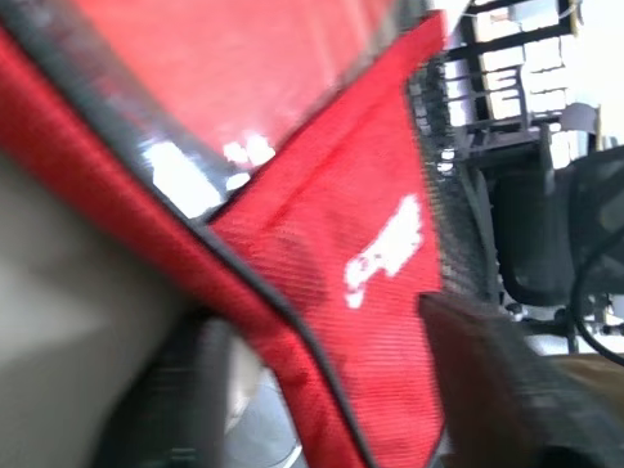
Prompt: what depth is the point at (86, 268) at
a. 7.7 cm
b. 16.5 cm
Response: a

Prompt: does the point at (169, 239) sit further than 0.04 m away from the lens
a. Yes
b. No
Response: a

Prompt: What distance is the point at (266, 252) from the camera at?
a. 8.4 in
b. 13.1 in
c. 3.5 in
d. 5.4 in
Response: c

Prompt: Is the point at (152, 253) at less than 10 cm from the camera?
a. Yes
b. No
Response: a

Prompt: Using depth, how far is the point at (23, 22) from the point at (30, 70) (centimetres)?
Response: 0.7 cm

